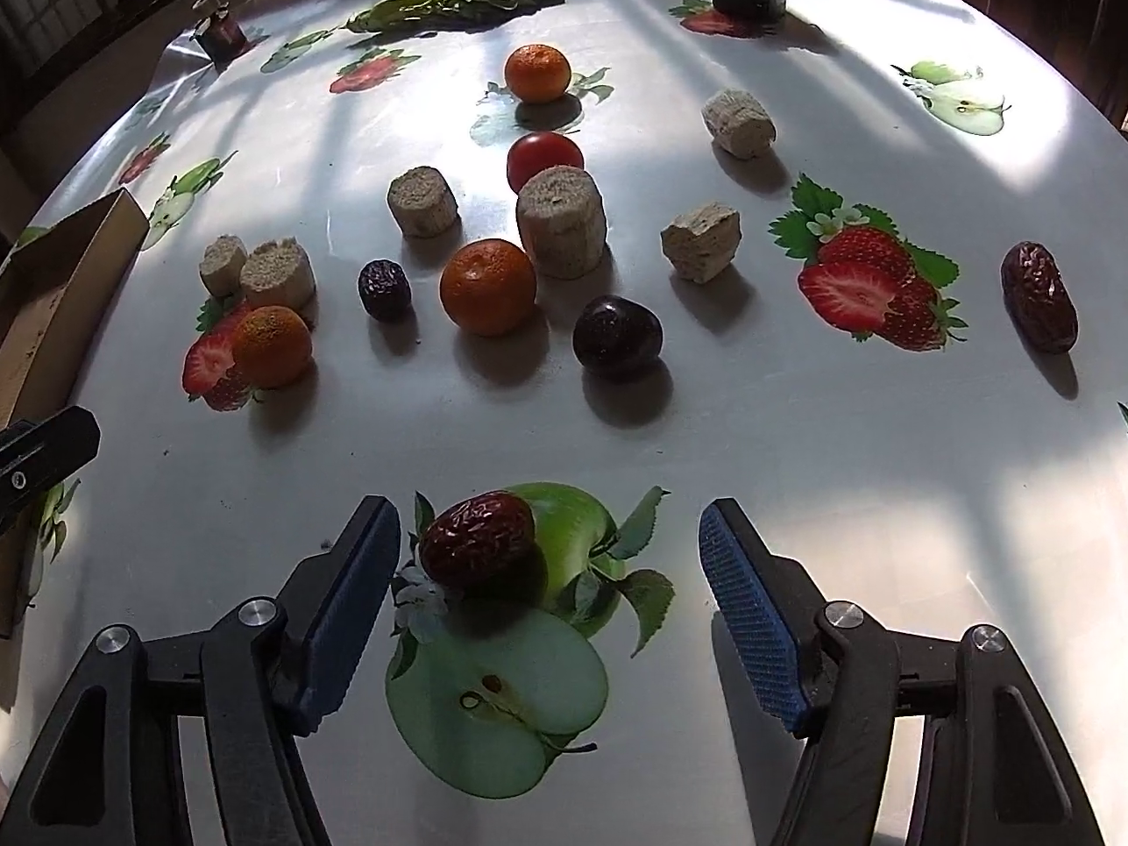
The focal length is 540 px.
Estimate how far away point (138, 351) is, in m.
0.225
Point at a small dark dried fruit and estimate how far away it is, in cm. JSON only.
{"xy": [383, 288], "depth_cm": 18.6}
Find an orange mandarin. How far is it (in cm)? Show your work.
Position in the image: (488, 286)
Edge pixels: (488, 238), (488, 337)
Span in pixels = 337 - 238 = 99 px
Physical span ~ 3.3 cm
Distance from the camera = focal length * physical span / span in pixels = 540 * 3.3 / 99 = 18.0 cm
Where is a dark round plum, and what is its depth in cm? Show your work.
Position in the image: (618, 337)
Edge pixels: (574, 328), (660, 351)
Span in pixels = sqrt((660 - 574)**2 + (351 - 328)**2) = 89 px
Physical span ~ 2.6 cm
Distance from the camera = focal length * physical span / span in pixels = 540 * 2.6 / 89 = 15.8 cm
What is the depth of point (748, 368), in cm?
16.1
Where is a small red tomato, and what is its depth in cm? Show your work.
Position in the image: (545, 161)
Edge pixels: (506, 170), (575, 143)
Span in pixels = sqrt((575 - 506)**2 + (170 - 143)**2) = 74 px
Physical span ~ 3.0 cm
Distance from the camera = focal length * physical span / span in pixels = 540 * 3.0 / 74 = 21.9 cm
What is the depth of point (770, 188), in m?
0.204
